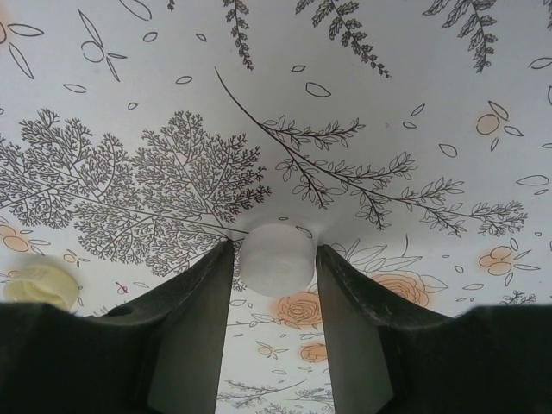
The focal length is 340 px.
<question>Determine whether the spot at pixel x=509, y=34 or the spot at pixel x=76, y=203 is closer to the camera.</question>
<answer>The spot at pixel x=509, y=34</answer>
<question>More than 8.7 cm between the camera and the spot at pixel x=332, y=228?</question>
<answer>Yes</answer>
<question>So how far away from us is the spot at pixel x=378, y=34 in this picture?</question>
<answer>10.0 cm</answer>
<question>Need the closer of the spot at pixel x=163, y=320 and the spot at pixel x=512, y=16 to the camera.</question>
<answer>The spot at pixel x=163, y=320</answer>
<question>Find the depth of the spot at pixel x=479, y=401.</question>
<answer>3.5 cm</answer>
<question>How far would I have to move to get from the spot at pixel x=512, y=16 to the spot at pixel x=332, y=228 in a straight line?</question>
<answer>9.0 cm</answer>
